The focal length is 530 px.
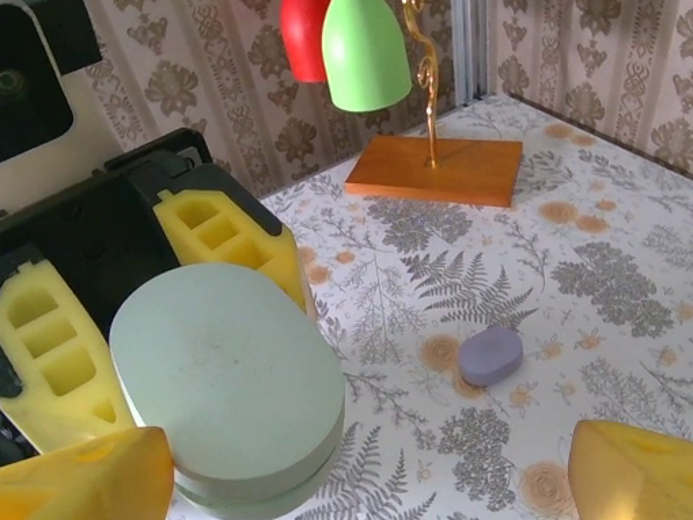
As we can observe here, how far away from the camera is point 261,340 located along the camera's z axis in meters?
0.11

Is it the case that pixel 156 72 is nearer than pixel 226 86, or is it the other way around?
pixel 156 72

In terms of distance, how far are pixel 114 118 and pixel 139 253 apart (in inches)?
22.03

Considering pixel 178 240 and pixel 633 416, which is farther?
pixel 633 416

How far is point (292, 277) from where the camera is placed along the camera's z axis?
5.64 inches

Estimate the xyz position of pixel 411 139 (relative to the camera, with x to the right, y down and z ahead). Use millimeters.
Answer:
(92, -172, 749)

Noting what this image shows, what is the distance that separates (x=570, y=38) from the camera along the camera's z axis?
2.282ft

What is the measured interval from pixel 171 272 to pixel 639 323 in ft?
1.53

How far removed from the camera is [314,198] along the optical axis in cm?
71.3

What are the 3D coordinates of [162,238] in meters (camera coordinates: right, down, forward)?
(-0.061, -0.007, 0.178)

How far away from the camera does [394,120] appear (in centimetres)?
87.3

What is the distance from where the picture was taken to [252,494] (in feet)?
0.33

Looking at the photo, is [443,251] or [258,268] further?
[443,251]

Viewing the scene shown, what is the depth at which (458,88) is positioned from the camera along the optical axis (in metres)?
0.90

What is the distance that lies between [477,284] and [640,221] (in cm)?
20.1

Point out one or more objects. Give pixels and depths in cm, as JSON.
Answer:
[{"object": "case", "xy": [227, 384], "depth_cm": 10.6}]

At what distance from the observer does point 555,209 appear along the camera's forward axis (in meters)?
0.61

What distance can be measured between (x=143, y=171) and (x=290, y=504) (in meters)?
0.11
